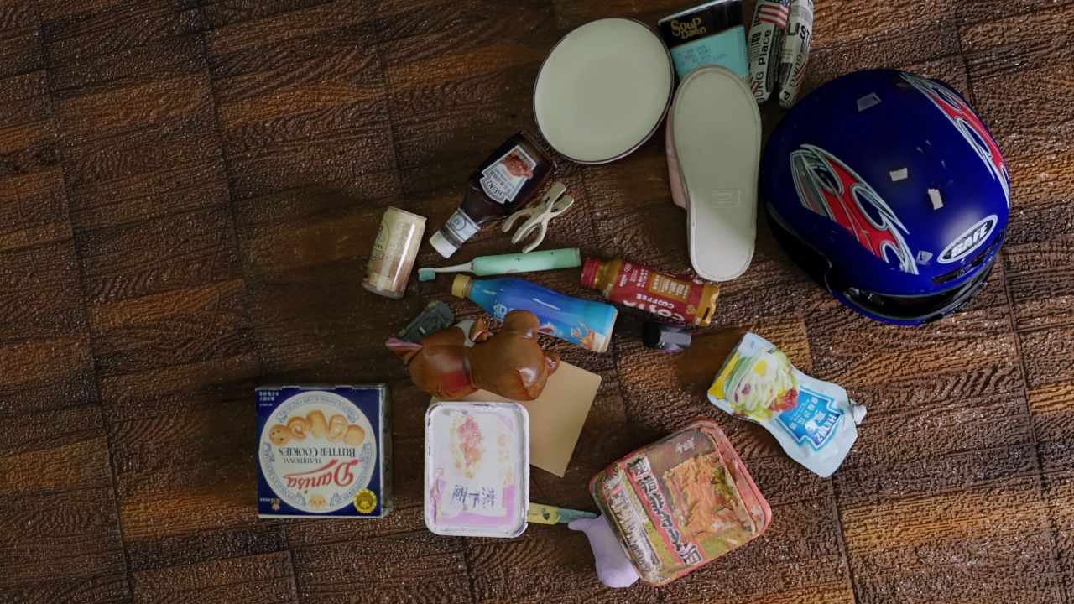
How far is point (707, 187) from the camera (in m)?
0.938
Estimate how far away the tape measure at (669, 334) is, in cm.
99.7
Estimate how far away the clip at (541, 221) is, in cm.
103.2
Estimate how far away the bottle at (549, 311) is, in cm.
101.5
